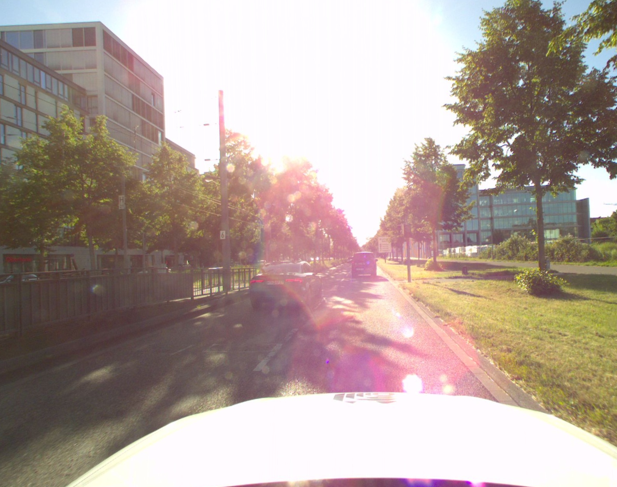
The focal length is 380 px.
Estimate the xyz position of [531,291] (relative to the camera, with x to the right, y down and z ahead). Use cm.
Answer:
(738, 155, 1153)

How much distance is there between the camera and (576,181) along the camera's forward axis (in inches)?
510

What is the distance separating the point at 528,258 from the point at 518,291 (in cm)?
2634

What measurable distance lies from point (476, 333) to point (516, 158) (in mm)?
9289

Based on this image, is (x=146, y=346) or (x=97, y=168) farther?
(x=97, y=168)

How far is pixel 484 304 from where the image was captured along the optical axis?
9906mm

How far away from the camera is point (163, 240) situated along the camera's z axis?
5486 cm

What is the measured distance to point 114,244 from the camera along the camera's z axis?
46.6 m

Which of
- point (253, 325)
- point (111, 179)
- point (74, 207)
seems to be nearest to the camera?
point (253, 325)

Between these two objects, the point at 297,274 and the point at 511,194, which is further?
the point at 511,194

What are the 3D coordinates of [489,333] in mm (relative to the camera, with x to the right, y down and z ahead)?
(3175, 1544, 6167)

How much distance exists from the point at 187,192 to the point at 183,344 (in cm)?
2780

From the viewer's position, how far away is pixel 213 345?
6.99m

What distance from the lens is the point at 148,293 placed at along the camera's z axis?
31.9 ft

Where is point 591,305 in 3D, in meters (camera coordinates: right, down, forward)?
(7.60, 1.64, 9.13)

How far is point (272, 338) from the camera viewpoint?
289 inches

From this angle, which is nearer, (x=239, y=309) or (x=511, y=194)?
(x=239, y=309)

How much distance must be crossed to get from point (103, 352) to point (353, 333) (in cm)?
434

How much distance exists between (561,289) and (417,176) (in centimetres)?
2067

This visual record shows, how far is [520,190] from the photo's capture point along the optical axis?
14.5 m

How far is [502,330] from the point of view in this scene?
6393 millimetres

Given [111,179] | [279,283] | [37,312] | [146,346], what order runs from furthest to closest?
[111,179]
[279,283]
[146,346]
[37,312]

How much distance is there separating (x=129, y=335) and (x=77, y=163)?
772 inches
